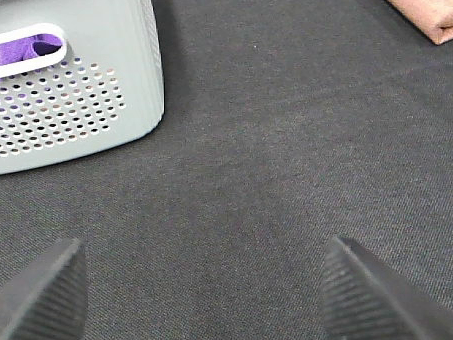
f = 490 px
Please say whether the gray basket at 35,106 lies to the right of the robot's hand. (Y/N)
N.

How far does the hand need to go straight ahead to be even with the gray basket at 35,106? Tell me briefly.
28.6 cm from the fingertips.

